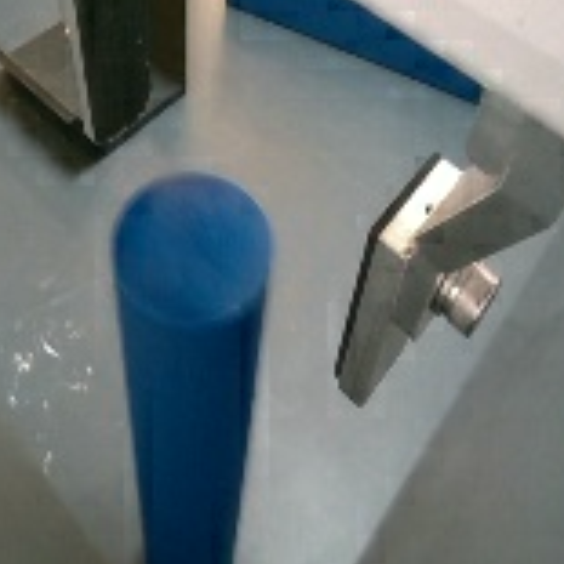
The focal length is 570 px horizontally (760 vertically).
What is the true 3D distance from the spot at pixel (554,372) to the spot at pixel (60,70)? -> Roughly 35.6cm
Let me know the depth of the spot at pixel (114,191). -> Roughly 36.6cm
Is it the spot at pixel (365,169) or the spot at pixel (438,380) that's closer to the camera? -> The spot at pixel (438,380)
Is the spot at pixel (241,60) farther from the camera than the spot at pixel (554,372)? Reply YES or NO. -> YES
